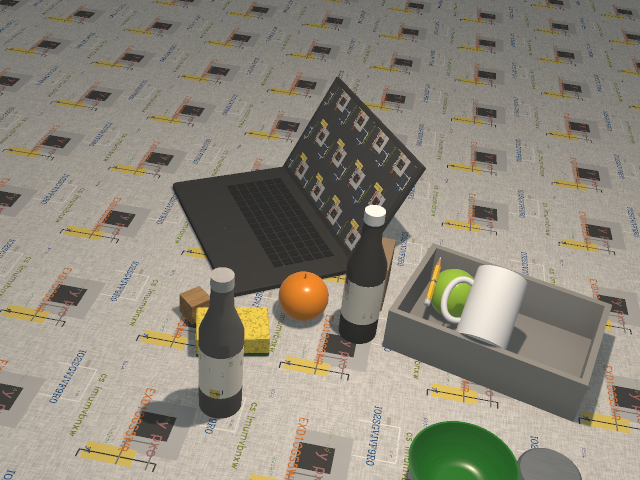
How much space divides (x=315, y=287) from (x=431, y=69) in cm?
105.4

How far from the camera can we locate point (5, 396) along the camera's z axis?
1.11 meters

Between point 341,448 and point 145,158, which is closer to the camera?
point 341,448

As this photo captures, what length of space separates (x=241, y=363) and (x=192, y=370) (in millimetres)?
135

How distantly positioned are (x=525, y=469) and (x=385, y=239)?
0.45m

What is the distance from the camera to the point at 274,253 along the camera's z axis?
1401mm

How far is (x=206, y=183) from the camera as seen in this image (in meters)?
1.56

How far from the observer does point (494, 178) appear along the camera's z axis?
1.69 meters

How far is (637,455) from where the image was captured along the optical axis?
44.12 inches

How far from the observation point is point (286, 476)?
1043mm

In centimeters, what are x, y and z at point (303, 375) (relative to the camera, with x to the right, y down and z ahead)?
(-2.4, 20.0, 118.9)

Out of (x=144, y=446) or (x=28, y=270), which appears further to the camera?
(x=28, y=270)

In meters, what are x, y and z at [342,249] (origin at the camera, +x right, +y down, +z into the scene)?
(0.040, 0.017, 1.426)

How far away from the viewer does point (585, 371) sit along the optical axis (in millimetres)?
1139

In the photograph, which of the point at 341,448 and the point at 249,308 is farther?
the point at 249,308

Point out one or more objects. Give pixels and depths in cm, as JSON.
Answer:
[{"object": "mug", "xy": [488, 304], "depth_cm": 117.5}]

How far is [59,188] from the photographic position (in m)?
1.53

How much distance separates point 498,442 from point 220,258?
0.56m
